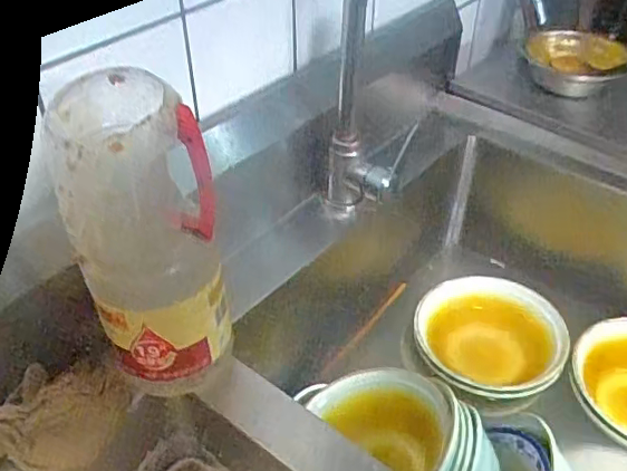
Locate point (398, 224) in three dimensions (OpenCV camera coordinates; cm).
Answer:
(12.8, -1.6, 93.8)

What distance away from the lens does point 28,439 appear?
0.487 m

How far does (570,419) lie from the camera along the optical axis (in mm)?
759

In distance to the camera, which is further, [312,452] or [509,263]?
[509,263]

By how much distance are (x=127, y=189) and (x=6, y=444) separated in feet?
0.792

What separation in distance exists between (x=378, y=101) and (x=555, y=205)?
0.343m

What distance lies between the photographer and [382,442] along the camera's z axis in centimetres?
75.8

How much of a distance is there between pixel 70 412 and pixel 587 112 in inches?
30.01

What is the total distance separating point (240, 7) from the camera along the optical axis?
64.8cm

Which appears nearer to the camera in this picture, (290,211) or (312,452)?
(312,452)

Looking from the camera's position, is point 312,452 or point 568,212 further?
point 568,212

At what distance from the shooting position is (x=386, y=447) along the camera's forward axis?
759 millimetres

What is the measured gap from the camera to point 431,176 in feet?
2.938

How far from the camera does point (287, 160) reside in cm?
72.6

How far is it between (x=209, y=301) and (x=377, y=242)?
18.19 inches

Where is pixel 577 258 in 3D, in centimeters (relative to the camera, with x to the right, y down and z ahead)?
(43.1, 3.7, 102.3)

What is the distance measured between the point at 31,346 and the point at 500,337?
629 mm

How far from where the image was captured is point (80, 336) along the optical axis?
0.533 m

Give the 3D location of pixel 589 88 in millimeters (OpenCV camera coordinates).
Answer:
(379, -201, 858)

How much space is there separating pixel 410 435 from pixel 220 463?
25.4 centimetres

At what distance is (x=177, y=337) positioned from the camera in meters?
0.497

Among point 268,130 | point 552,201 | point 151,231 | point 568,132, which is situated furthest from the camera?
point 552,201

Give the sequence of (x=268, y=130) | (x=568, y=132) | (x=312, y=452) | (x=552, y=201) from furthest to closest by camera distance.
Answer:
(x=552, y=201) → (x=568, y=132) → (x=268, y=130) → (x=312, y=452)
